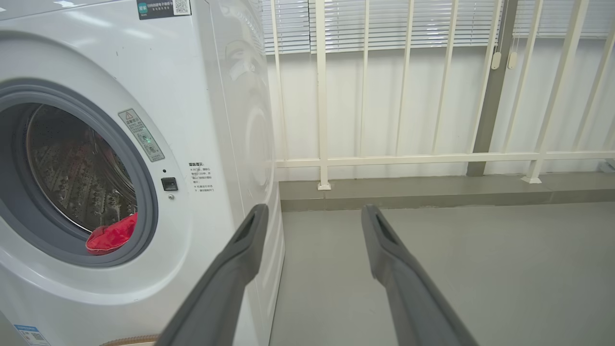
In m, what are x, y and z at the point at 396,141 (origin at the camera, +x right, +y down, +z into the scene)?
(0.498, -0.285, 1.295)

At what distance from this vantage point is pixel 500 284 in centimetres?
74.9

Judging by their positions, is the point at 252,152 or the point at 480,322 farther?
the point at 480,322

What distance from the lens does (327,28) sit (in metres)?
1.179

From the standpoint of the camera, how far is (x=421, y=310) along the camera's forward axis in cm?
6.1

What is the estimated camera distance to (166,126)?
1.070ft

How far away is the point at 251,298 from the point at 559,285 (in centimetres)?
97.2

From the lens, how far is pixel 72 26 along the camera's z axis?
0.918 feet

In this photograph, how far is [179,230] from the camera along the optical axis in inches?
16.31

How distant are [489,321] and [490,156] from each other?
99.1cm

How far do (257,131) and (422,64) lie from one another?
1.138 metres

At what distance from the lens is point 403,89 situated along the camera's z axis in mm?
1208

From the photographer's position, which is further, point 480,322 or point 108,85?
point 480,322

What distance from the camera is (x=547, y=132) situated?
3.929 feet

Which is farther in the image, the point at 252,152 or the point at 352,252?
the point at 352,252

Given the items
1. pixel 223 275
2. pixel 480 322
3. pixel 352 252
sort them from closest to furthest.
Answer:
pixel 223 275 → pixel 480 322 → pixel 352 252

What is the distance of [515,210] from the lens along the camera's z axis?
116.7cm

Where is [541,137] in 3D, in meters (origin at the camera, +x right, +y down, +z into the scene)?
(1.275, -0.301, 1.221)

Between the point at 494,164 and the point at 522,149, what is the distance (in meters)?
0.162

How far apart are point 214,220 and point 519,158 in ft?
5.306

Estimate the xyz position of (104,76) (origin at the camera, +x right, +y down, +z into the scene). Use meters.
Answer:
(-0.278, -0.160, 0.315)

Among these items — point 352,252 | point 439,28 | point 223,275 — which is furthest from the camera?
point 439,28

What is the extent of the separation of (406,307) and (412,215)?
124.9 cm
